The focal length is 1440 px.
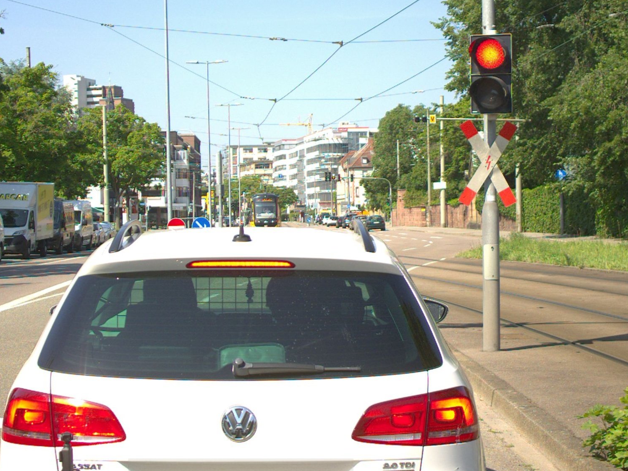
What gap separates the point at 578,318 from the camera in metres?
18.0

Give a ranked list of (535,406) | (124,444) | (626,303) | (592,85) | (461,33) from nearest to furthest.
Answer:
(124,444)
(535,406)
(626,303)
(592,85)
(461,33)

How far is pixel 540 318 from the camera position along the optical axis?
18249 mm

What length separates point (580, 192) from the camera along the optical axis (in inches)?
2689

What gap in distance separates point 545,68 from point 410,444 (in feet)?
182

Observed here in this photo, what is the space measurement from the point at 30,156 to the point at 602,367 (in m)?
54.1

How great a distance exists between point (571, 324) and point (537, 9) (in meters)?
41.0

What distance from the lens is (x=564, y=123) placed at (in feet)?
182

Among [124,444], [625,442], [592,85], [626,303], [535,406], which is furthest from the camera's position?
[592,85]

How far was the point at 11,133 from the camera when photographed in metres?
64.9

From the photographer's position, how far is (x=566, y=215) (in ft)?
235

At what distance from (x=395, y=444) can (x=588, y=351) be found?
987cm

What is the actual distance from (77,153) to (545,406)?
66200 millimetres

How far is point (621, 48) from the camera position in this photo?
56518mm

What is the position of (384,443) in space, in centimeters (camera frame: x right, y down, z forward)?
(22, 64, 449)

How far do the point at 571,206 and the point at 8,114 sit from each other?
2732cm

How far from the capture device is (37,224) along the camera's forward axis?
57.6 metres

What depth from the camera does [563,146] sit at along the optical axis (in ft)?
196

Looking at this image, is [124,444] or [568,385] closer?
[124,444]

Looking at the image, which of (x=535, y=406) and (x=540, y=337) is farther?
(x=540, y=337)

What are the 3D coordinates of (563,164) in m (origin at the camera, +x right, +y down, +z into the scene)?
(10.36, -2.93, 59.98)

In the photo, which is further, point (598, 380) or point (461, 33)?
point (461, 33)

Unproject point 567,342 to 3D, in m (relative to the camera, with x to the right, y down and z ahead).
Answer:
(2.64, 1.11, 15.04)
